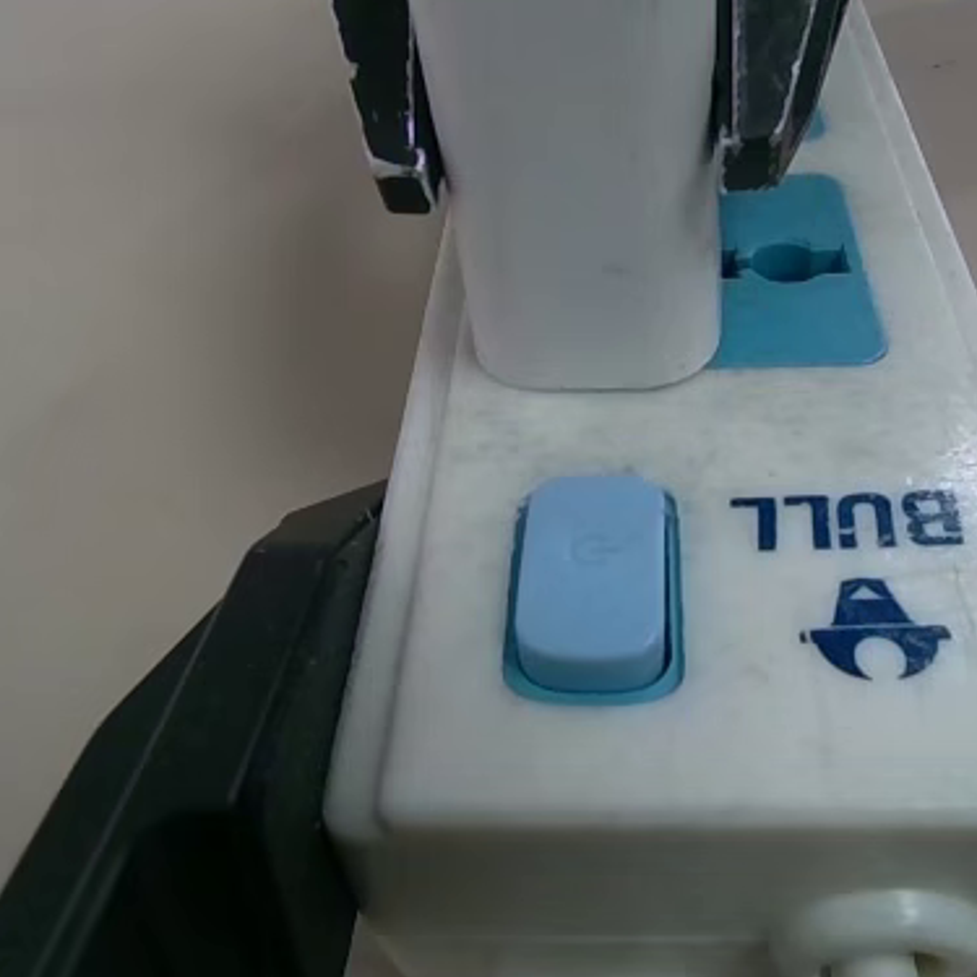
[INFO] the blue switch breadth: 0.012 m
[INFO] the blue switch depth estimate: 0.075 m
